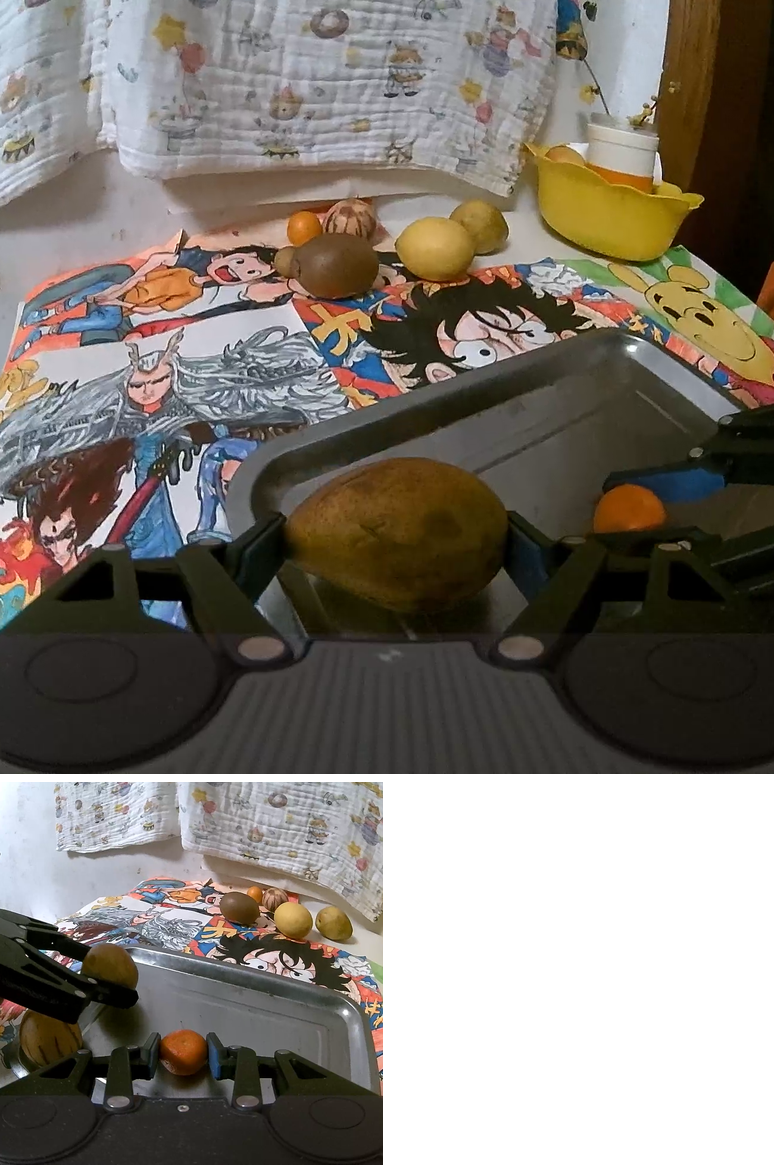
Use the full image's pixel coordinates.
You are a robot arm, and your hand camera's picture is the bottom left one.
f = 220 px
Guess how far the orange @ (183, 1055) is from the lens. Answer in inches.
About 5.3 inches.
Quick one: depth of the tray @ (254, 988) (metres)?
About 0.222 metres.
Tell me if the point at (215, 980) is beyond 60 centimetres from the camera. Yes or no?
No.
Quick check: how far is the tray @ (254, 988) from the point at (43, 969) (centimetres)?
About 19.1 centimetres.
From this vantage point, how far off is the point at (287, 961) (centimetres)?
About 26.1 centimetres.
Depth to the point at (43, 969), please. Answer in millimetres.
About 106 millimetres.
